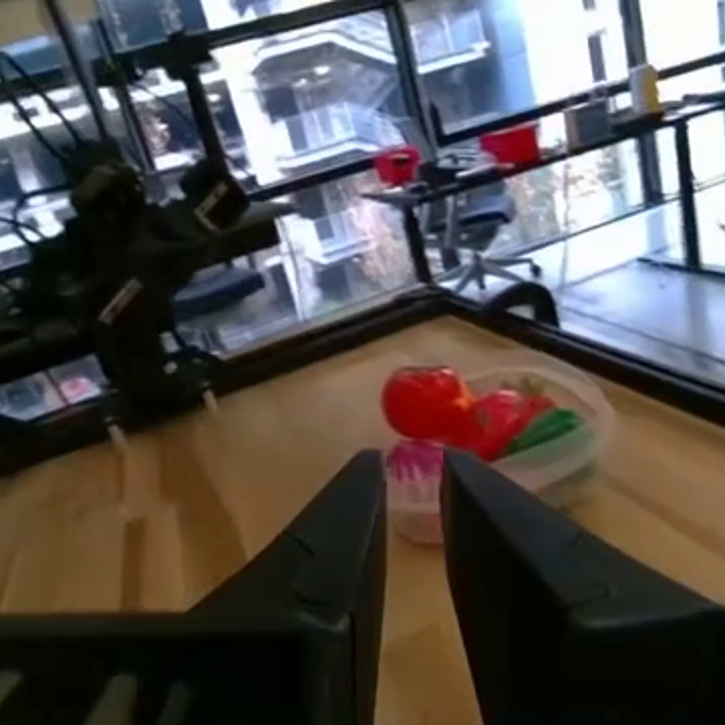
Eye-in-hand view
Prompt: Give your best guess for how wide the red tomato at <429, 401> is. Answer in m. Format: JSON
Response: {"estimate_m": 0.062}

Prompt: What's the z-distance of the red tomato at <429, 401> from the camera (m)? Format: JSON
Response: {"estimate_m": 0.429}

